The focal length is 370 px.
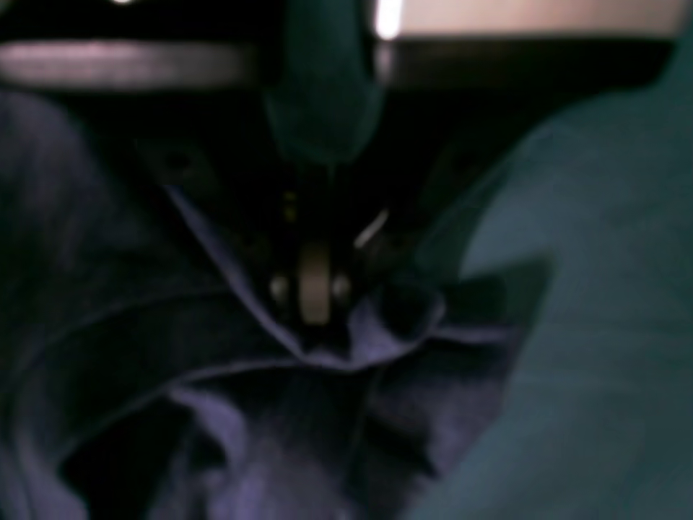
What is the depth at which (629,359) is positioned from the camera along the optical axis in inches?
5.53

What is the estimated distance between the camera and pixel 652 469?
0.464ft

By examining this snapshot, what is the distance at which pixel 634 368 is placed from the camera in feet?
0.461

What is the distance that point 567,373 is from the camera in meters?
0.143

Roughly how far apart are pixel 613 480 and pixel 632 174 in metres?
0.107

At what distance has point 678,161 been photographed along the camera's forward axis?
0.136 meters

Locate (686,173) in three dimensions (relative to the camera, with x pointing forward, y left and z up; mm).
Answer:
(136, -113, 29)

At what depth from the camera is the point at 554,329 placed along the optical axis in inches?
5.61

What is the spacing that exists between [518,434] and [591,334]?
0.044 meters

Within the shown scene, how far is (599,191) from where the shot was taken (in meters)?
0.139

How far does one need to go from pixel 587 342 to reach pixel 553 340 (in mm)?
11

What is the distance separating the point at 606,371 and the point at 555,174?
71 millimetres

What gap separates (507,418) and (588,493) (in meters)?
0.036

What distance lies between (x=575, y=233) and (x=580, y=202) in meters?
0.011

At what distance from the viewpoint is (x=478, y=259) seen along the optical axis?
0.143 metres

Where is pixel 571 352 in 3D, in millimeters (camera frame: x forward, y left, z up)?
(142, -79, -33)

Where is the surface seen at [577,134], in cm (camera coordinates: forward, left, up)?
(13.9, -7.9, 4.3)

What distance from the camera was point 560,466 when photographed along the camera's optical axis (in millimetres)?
145
